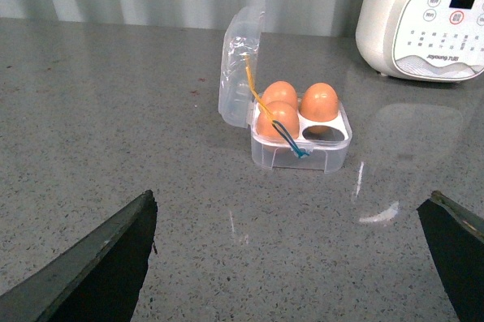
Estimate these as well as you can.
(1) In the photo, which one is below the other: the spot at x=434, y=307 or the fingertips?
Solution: In the photo, the spot at x=434, y=307 is below the fingertips.
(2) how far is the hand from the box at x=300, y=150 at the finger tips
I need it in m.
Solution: It measures 0.204 m.
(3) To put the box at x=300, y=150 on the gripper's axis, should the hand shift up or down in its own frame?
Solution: Go down.
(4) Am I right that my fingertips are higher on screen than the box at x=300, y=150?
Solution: No.
